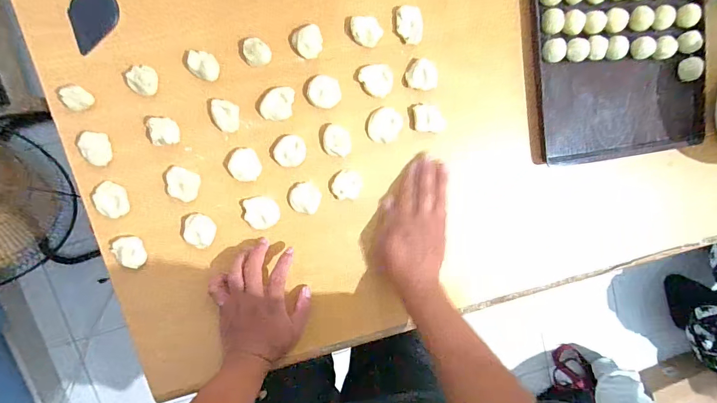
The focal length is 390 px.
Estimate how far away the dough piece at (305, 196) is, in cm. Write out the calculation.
Edge pixels: (288, 197), (321, 197)
Actual size ≈ 4.5 cm
Size in the image = 321 - 288 = 33 px
Distance from the camera = focal length × actual size / size in the image = 390 × 4.5 / 33 = 53.2 cm
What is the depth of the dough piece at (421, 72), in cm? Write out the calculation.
Edge pixels: (404, 74), (438, 74)
Actual size ≈ 4.5 cm
Size in the image = 438 - 404 = 34 px
Distance from the camera = focal length × actual size / size in the image = 390 × 4.5 / 34 = 51.6 cm
